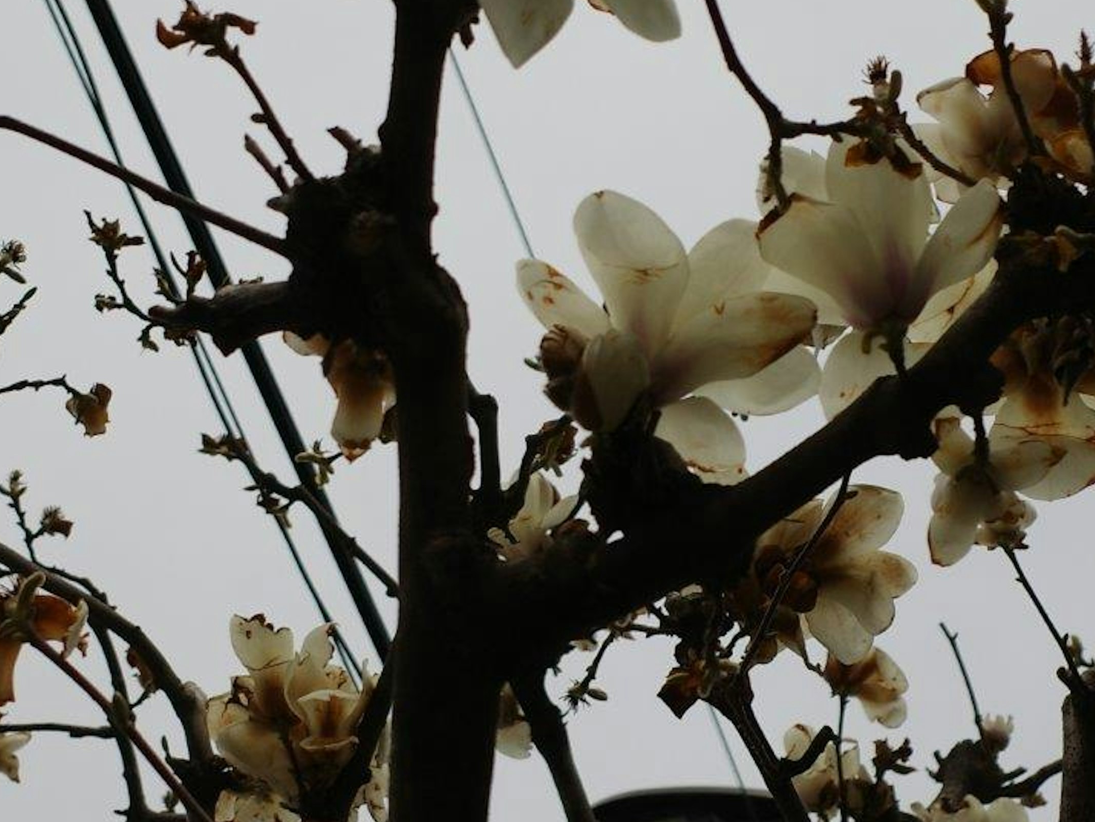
**Compute the norm of the vector from the white petal at 633,263 to the withered flower at 4,642.
1. 37 cm
2. 67 cm
3. 122 cm**
1

**How far into the scene is the withered flower at 4,642, counting from the camera?
1. 64 cm
2. 113 cm**
2

**does the white petal at 633,263 sit further than 40 cm away from the lens
1. Yes
2. No**
1

**Estimate how far from the lens the point at 313,250 is.
1. 170 cm
2. 104 cm
3. 454 cm
4. 277 cm**
2

**Find the distance between the open magnolia blossom at 668,332 and the camera.
1. 102 cm
2. 71 cm
3. 50 cm
4. 34 cm**
1

**Give me the range from the camera to the point at 971,137.
1. 73 cm
2. 112 cm
3. 30 cm
4. 47 cm**
2

**How far is the point at 865,185 from where the picture was taken?
1. 219 cm
2. 102 cm**
2

**For this image, determine the depth of the point at 675,394.
1. 220 cm
2. 103 cm**
2

